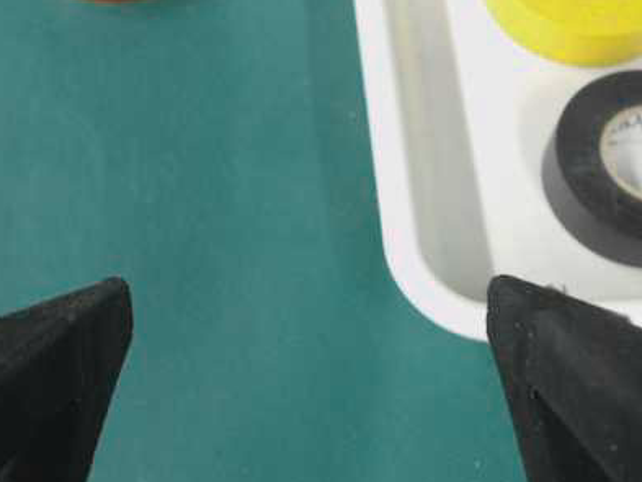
The distance from the camera to point 156,355 comes out to 0.326 metres.
Point 322,304 is at a depth of 0.337 metres.
Judging by eye, point 391,477 is 0.312 metres from the camera.
The camera sees point 69,414 at a depth of 0.133 metres.
The direct distance between point 69,414 and point 552,13 works out to 0.284 metres.
Judging by eye, point 389,353 is 0.330 metres from the camera.
